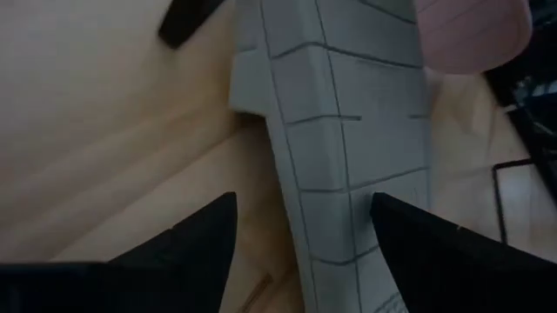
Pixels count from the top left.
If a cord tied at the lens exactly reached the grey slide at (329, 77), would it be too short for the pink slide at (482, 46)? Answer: yes
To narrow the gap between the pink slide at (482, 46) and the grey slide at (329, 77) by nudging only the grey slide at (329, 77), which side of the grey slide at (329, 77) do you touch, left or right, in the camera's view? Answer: left
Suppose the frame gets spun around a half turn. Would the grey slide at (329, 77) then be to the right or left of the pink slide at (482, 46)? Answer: right
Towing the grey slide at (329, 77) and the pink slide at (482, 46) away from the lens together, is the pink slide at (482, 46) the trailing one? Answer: no
